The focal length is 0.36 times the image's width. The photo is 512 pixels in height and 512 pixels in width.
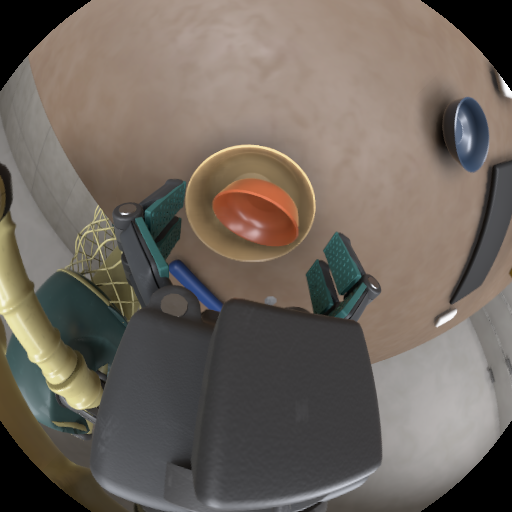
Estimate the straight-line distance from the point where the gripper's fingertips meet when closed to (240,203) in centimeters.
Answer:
5.8

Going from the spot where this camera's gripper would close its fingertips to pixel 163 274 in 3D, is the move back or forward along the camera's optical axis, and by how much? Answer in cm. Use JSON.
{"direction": "back", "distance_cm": 7.7}

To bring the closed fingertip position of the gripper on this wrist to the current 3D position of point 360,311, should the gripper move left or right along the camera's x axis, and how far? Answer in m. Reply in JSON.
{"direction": "right", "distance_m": 0.054}

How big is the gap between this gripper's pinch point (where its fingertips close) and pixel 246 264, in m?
0.140

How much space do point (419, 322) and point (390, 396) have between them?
184.3 cm

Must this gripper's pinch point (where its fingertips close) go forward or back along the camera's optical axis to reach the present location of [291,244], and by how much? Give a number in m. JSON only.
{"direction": "forward", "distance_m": 0.049}

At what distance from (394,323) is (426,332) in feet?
1.190

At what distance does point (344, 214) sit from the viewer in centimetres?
20.8

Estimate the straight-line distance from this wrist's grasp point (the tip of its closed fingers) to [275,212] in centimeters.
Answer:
5.3

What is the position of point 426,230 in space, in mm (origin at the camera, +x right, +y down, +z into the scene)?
(278, -42, 205)

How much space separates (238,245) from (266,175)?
0.272ft

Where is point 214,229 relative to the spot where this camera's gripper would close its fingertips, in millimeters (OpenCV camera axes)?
(-45, -13, 63)

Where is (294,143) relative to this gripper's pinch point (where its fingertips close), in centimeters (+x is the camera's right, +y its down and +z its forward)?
(4.0, -9.8, 2.4)

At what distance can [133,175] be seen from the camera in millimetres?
182

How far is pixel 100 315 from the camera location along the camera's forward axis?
38.8cm

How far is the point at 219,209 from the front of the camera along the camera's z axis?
0.544 ft

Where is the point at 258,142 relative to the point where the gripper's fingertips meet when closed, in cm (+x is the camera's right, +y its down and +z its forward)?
(0.3, -9.8, 2.6)

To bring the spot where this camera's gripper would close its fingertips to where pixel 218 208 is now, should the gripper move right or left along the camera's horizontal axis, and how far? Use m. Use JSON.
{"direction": "left", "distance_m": 0.034}

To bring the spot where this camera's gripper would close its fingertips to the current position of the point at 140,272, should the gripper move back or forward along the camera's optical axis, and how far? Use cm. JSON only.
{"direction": "back", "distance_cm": 7.8}

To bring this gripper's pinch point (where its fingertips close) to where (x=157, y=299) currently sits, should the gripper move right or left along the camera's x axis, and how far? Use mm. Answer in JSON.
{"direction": "left", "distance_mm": 28}
